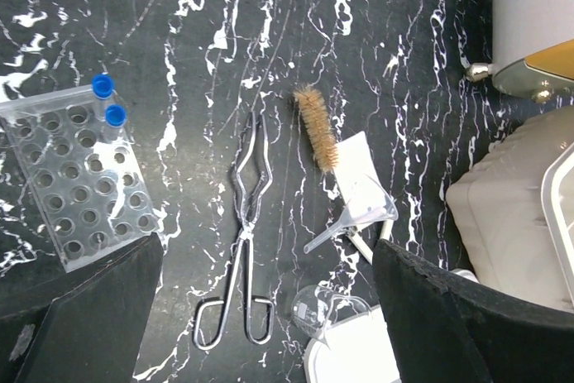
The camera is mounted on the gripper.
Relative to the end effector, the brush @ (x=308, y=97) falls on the right.
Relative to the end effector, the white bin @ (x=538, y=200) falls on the right.
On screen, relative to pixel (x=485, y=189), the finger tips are lower.
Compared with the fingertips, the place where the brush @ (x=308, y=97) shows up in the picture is higher.
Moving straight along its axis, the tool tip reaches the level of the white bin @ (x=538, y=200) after 6.0 in.
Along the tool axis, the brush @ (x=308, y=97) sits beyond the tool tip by 9.3 in.
